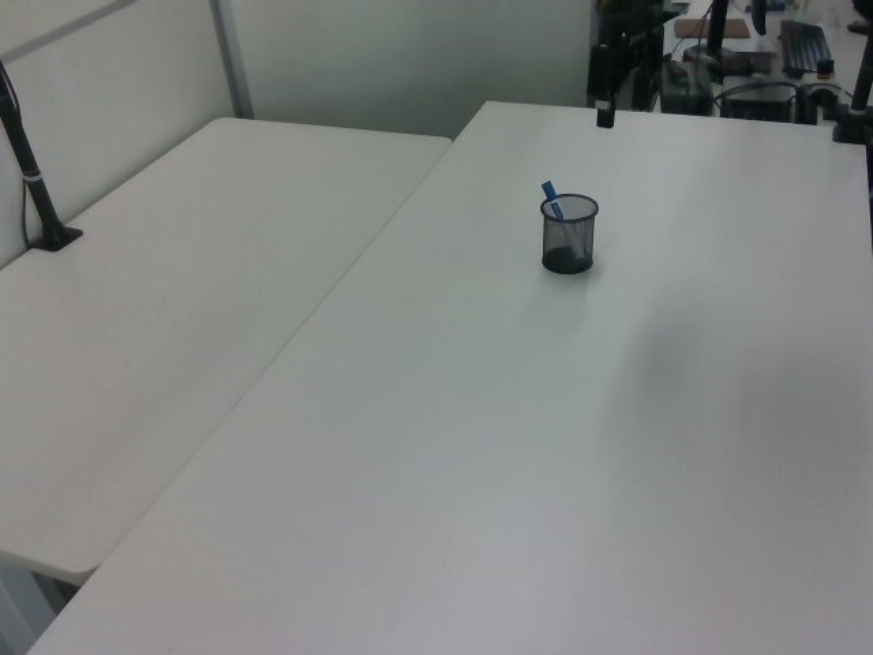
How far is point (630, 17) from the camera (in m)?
0.990
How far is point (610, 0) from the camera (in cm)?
99.4
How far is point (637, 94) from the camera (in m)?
1.110
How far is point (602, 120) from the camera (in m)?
1.048
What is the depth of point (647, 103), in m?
1.107
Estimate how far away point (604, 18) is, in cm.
101.2
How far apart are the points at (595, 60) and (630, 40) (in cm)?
5.7
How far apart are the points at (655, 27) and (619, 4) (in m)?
0.053
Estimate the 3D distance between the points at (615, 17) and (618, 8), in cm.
1.0
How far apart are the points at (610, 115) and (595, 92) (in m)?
0.042
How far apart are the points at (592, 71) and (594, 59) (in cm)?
1.4
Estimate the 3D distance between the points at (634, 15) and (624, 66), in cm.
6.1
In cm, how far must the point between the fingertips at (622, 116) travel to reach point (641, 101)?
4.5
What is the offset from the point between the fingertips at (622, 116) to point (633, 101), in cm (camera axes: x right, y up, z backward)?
2.1, 2.7, -2.9
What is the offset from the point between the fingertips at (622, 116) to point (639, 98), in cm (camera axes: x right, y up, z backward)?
2.7, 2.9, -2.2
